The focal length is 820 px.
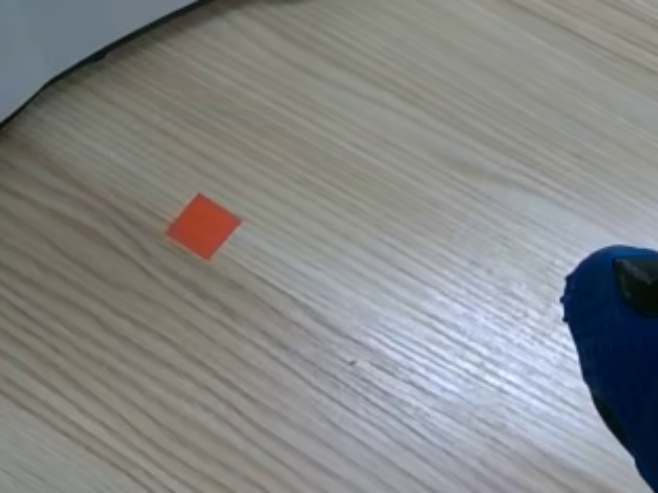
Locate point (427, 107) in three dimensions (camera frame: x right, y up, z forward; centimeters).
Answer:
(3.8, 5.4, 31.7)

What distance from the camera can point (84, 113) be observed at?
0.985 ft

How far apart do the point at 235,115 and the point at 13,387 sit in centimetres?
12.4

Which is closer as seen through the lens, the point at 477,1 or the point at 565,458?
the point at 565,458

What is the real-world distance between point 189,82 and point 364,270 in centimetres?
9.9

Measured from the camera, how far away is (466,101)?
1.051 ft

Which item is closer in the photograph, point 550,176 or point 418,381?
point 418,381

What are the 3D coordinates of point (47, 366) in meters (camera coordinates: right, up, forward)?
(-0.091, -0.039, 0.262)

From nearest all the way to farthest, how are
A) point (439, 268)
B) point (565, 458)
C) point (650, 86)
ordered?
point (565, 458)
point (439, 268)
point (650, 86)

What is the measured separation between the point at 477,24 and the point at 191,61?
117 millimetres

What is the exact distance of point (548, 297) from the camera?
11.43 inches

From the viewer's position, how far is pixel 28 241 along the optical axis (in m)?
0.278

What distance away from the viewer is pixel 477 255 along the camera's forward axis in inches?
11.57

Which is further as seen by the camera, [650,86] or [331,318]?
[650,86]

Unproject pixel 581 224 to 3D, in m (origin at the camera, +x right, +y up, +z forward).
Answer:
(0.094, 0.008, 0.304)

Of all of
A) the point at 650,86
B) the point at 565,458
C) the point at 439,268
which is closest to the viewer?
the point at 565,458

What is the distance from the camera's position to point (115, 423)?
0.257m

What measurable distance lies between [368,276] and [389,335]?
0.073 ft

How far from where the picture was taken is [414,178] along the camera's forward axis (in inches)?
11.97

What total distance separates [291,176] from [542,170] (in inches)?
3.75

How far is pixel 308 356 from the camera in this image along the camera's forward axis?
0.895 ft

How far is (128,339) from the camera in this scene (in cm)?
26.8

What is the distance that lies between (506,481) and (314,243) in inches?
4.03
